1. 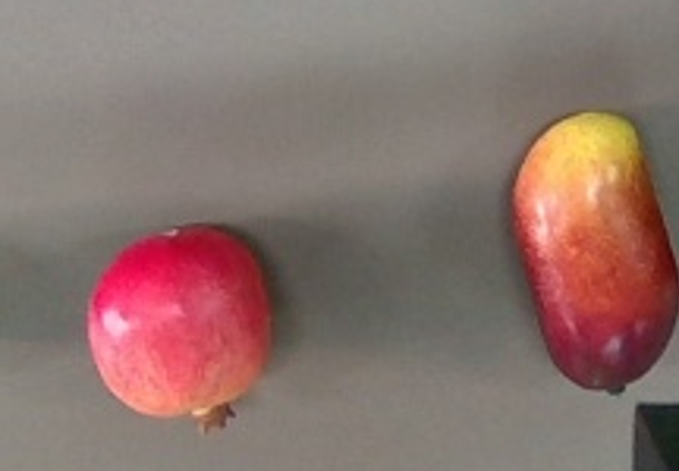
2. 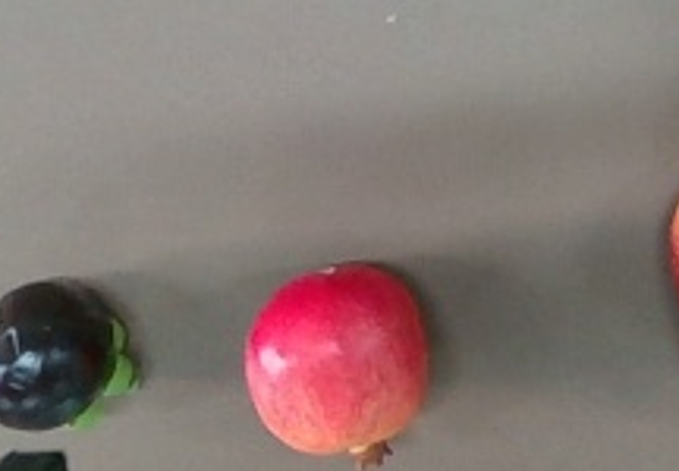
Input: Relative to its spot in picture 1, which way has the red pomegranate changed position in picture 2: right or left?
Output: right
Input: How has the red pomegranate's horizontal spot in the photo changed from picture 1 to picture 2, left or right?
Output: right
